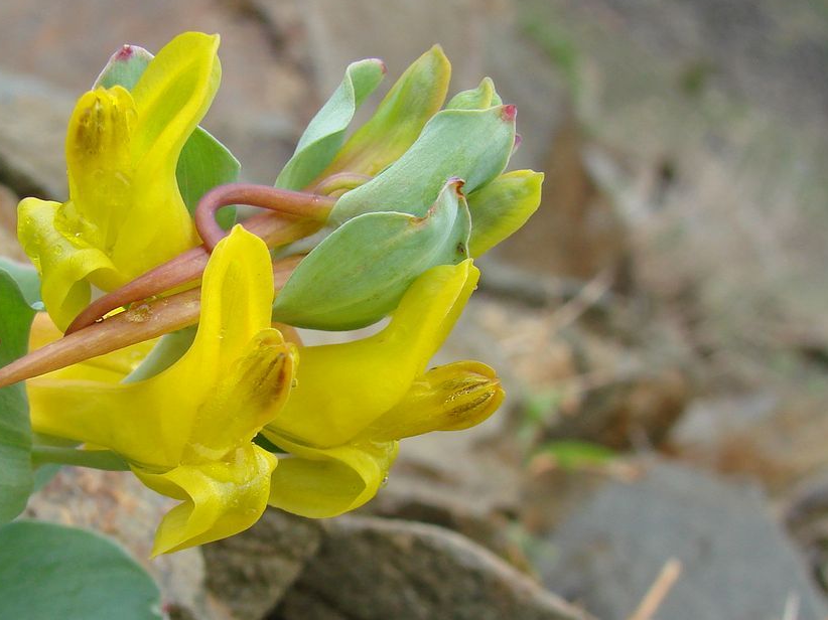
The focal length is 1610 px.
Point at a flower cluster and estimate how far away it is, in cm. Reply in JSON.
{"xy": [238, 298], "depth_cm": 10.2}
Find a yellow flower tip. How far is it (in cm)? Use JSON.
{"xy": [446, 401], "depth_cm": 10.8}
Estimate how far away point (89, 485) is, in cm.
15.4
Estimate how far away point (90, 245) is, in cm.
10.7
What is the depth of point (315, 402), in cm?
10.7
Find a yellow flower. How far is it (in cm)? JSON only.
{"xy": [192, 404], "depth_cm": 10.3}
